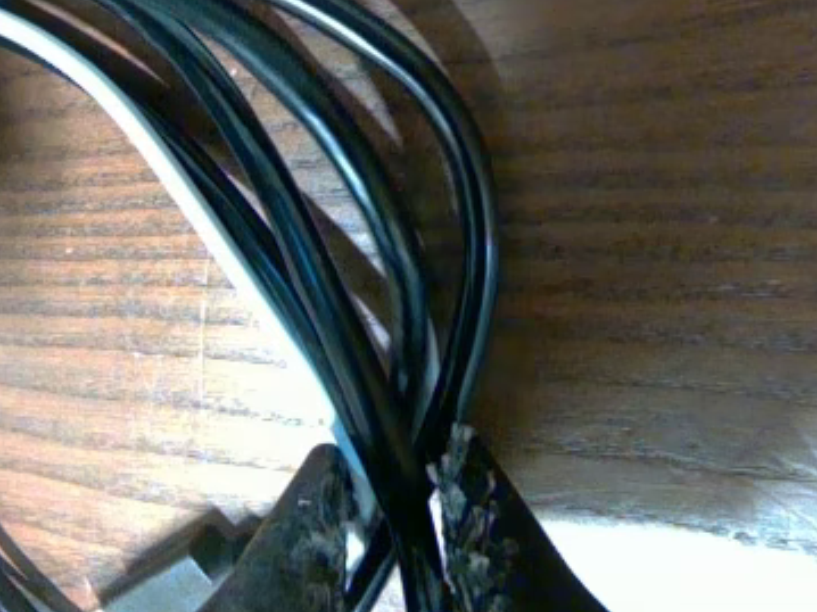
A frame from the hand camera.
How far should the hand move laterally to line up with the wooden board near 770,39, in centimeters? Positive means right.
3.7

